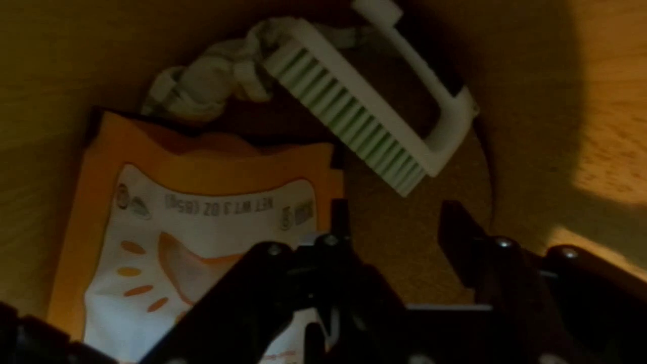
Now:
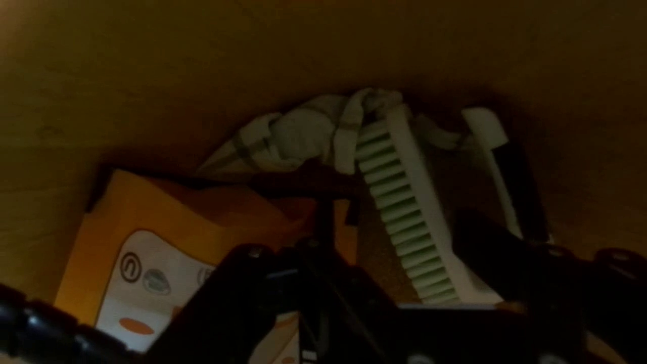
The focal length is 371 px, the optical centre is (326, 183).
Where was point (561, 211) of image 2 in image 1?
[464, 64]
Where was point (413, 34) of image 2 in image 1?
out of view
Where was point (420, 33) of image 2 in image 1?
out of view
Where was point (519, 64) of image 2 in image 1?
out of view
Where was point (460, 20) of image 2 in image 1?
out of view
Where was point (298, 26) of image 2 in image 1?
out of view
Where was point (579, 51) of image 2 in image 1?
out of view
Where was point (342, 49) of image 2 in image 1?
out of view
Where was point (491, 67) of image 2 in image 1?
out of view
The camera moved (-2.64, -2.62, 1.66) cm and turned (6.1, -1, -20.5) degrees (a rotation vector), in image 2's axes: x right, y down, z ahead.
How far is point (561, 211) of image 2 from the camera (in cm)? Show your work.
Match in image 1: (464, 64)
Lens distortion: small
With the camera's turn undone = (464, 64) rotated by (-6.1, 1, 20.5) degrees = (494, 160)
Disparity in x = 494 − 561 = -67 px
Pixels from centre = 494 − 326 = 168 px
Depth = (focal length × move right − pixels from centre × move ahead) / disparity = (371 × (-2.64) − 168 × 1.66) / (-67) = (-979.44 − 278.88) / (-67) = -1258.32 / (-67) = 18.8 cm
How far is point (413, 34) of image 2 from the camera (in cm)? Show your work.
Match in image 1: out of view, so can't triangulate
Depth by eye ≈ 12.4 cm
